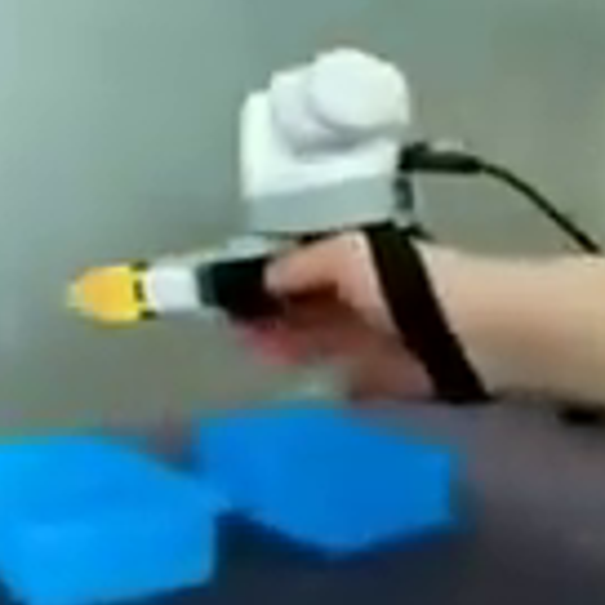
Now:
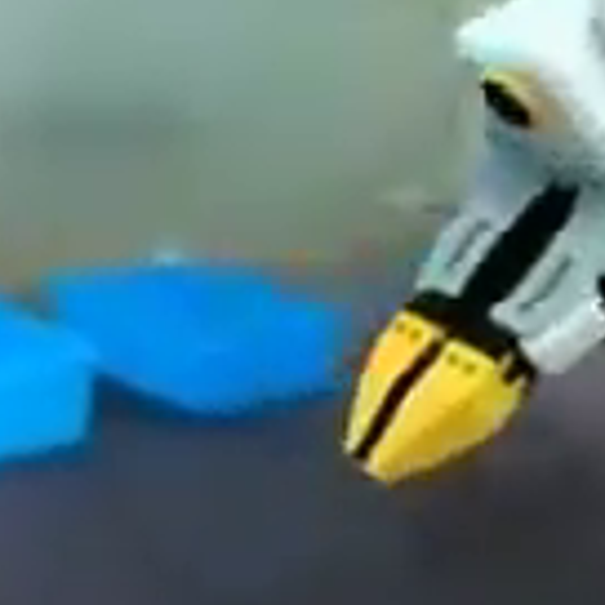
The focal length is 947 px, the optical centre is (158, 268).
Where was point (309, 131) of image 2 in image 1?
hidden
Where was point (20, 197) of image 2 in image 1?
[160, 336]
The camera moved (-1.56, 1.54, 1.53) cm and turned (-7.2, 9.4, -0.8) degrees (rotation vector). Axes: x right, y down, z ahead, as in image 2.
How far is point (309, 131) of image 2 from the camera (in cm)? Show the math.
Same point in image 1: hidden, so can't triangulate
Estimated depth ≈ 109.4 cm
